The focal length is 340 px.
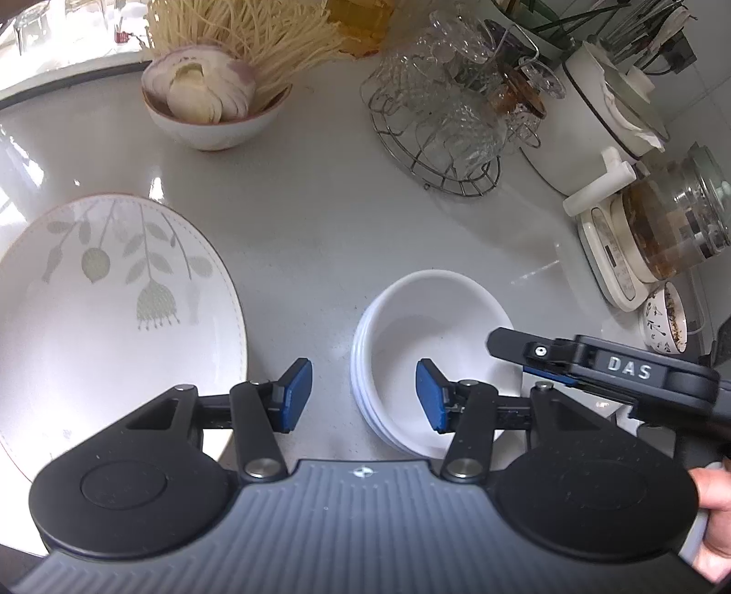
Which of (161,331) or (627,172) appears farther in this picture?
(627,172)

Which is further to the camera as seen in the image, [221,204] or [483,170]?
[483,170]

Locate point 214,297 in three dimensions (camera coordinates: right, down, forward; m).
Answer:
(-0.084, 0.005, 0.178)

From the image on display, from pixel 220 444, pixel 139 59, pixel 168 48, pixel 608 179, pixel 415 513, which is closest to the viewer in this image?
pixel 415 513

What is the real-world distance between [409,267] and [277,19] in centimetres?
23.0

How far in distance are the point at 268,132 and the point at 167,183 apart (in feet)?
0.334

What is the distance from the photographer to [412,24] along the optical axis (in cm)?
33.7

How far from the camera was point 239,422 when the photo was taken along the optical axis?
7.7cm

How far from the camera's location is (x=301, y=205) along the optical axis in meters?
0.265

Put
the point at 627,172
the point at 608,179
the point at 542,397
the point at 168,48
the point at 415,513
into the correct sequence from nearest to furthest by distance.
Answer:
1. the point at 415,513
2. the point at 542,397
3. the point at 168,48
4. the point at 627,172
5. the point at 608,179

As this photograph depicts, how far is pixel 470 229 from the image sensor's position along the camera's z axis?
0.327 m

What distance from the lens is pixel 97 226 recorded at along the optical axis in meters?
0.164

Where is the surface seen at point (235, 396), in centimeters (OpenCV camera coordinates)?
(-3.7, 3.1, 9.1)

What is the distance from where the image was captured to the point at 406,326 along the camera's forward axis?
0.696 ft

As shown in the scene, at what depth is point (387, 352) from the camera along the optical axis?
0.700 feet

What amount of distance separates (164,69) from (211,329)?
16.7 cm

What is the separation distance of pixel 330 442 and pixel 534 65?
0.394 meters

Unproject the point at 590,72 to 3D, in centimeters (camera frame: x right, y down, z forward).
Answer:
(26.7, -25.4, 27.8)

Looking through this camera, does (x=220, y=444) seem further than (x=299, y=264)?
No

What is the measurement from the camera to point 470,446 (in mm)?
67

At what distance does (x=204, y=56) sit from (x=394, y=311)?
20.1cm

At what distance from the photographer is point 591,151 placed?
334 millimetres

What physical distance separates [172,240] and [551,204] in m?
0.439
